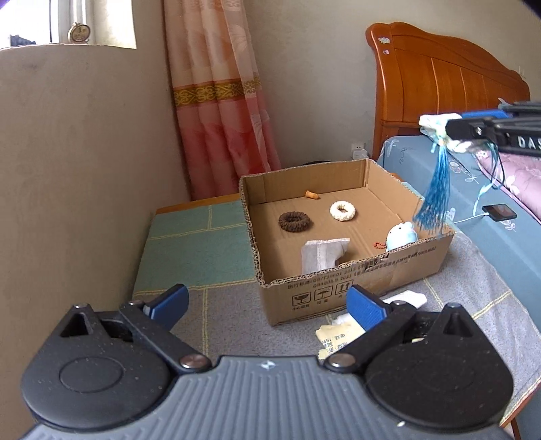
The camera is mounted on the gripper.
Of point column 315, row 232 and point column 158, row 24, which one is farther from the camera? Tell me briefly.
Probably point column 158, row 24.
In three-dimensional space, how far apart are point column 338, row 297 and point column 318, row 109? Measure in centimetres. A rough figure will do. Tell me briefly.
It comes to 114 cm.
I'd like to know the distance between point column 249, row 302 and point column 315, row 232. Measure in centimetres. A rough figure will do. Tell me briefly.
Around 15 cm.
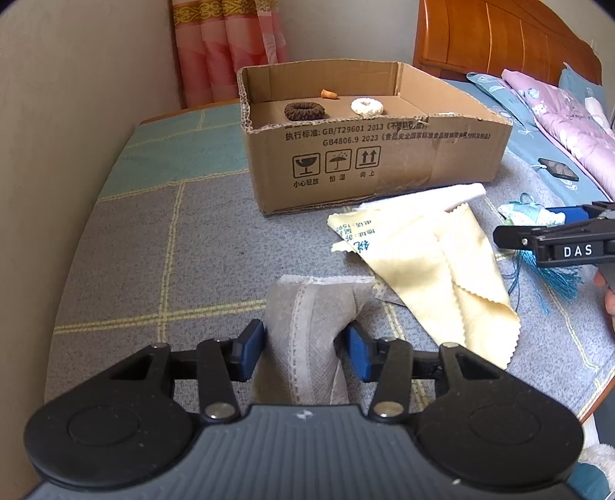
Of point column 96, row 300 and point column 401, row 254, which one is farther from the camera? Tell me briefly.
Probably point column 96, row 300.
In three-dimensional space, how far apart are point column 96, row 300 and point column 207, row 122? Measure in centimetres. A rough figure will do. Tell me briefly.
It comes to 29 cm.
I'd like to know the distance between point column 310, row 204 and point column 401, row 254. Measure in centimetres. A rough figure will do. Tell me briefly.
Around 10 cm.
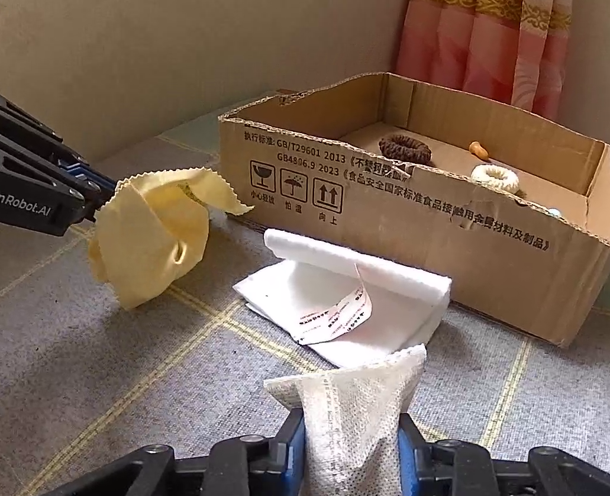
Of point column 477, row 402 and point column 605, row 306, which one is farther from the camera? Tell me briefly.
Probably point column 605, row 306.
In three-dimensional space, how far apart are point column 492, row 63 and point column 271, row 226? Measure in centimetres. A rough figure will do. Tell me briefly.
It comes to 70 cm.
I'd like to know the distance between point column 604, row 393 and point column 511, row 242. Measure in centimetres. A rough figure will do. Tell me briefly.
Around 10 cm.
